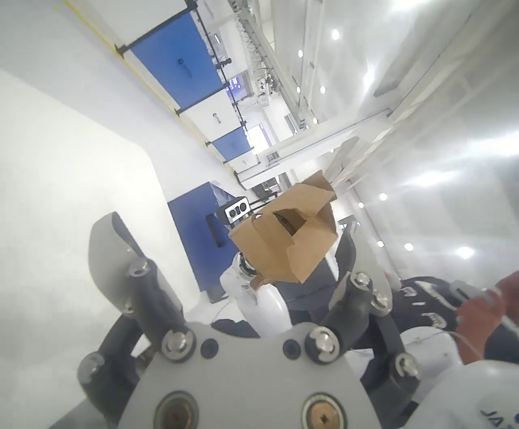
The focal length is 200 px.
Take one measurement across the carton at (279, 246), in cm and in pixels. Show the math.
Real size ≈ 11.6 cm
Edge pixels: (252, 266), (331, 210)
Size in the image = √((331 − 252)² + (266 − 210)²) = 97 px
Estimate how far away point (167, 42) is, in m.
2.59
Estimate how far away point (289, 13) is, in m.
4.72
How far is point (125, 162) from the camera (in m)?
0.58
